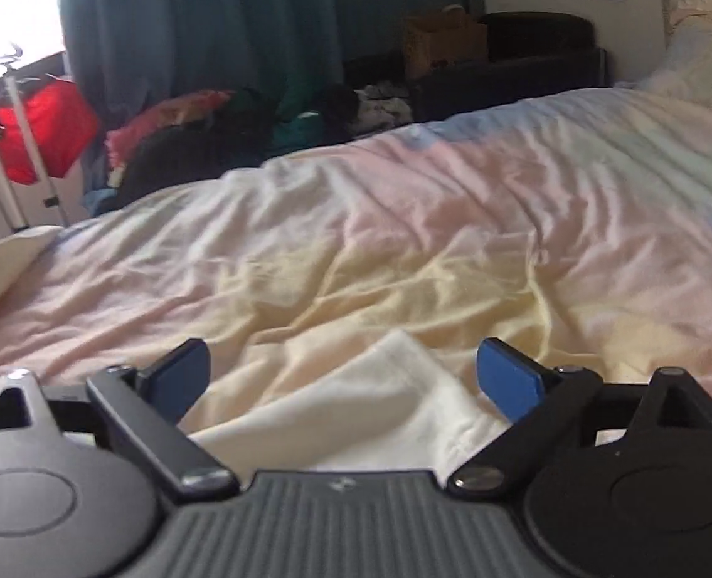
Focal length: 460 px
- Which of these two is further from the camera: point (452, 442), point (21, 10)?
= point (21, 10)
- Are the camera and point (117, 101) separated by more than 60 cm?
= yep
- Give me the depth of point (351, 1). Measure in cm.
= 142.2
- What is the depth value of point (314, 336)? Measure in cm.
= 36.3
